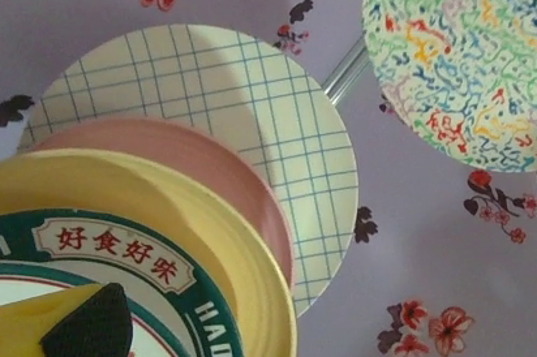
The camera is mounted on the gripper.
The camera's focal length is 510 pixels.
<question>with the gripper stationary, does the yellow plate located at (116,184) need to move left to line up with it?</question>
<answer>No</answer>
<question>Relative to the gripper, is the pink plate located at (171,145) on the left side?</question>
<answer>Yes</answer>
